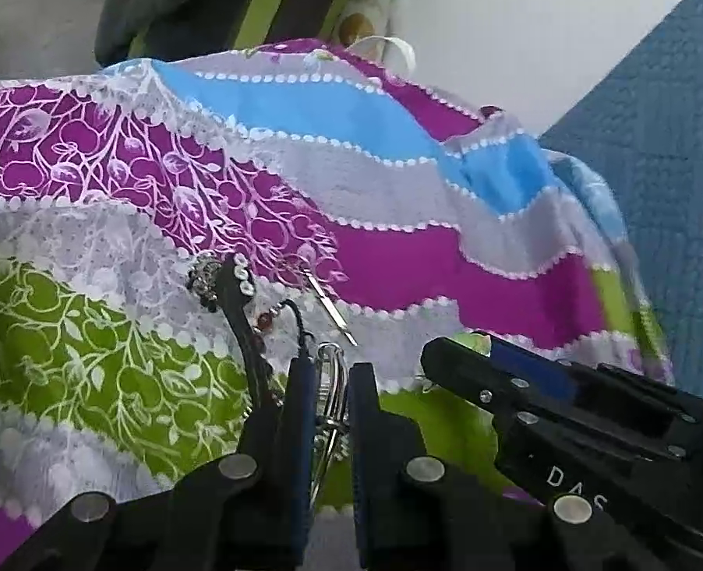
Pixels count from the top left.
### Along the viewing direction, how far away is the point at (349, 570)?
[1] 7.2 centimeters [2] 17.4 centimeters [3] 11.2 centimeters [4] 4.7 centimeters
2

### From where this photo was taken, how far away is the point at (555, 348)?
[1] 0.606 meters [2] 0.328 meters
2

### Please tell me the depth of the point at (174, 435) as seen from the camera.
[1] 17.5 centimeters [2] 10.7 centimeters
1

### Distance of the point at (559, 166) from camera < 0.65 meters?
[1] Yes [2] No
1

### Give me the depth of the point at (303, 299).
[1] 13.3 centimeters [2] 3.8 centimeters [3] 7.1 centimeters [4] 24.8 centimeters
4

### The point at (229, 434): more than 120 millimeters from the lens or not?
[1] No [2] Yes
2

